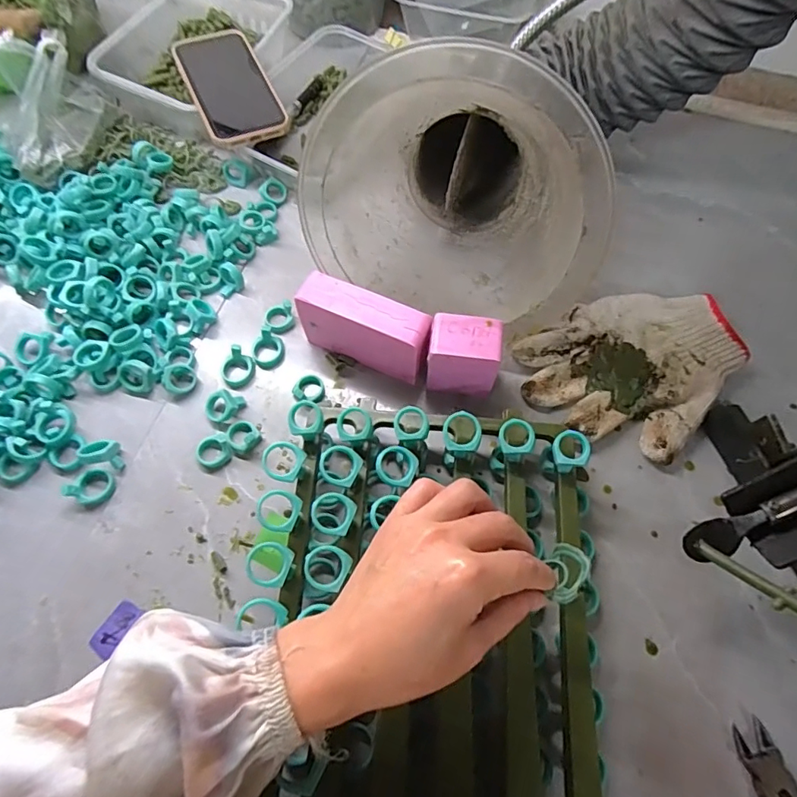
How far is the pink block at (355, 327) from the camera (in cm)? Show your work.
Edges: (294, 299), (424, 350)
Physical span ≈ 11.6 cm
Apparent span = √((424 − 294)² + (350 − 299)²) = 140 px
Focal length ≈ 500 px
Distance from the camera = focal length × physical span / apparent span = 500 × 11.6 / 140 = 41.4 cm
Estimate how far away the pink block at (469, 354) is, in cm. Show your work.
Edges: (464, 315), (464, 394)
Physical span ≈ 6.3 cm
Apparent span = 394 − 315 = 79 px
Distance from the camera = focal length × physical span / apparent span = 500 × 6.3 / 79 = 39.9 cm
